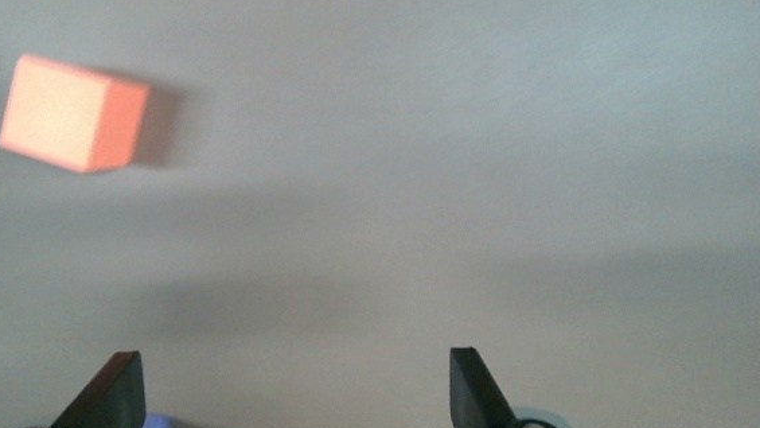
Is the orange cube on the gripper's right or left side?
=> left
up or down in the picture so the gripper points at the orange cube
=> up
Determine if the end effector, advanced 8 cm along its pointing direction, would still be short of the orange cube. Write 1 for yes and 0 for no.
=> 1
